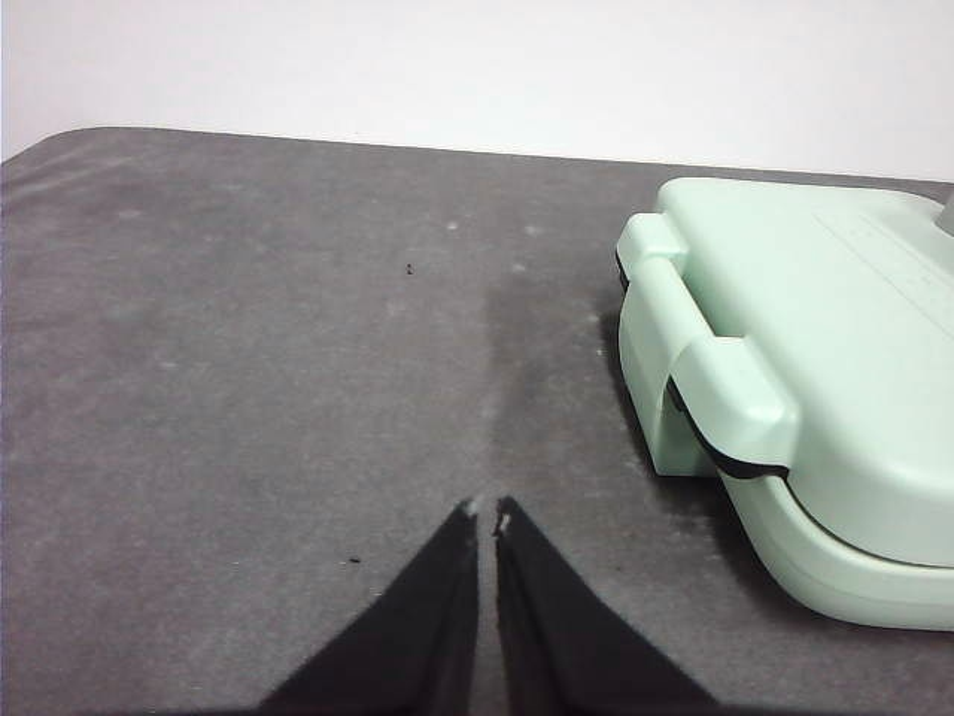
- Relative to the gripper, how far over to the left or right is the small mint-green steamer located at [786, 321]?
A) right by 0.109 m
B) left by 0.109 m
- A) right by 0.109 m
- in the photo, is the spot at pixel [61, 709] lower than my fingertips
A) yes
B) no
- A) yes
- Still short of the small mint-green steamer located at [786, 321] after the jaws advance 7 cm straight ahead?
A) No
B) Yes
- B) Yes
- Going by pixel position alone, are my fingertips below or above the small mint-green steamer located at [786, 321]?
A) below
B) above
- A) below
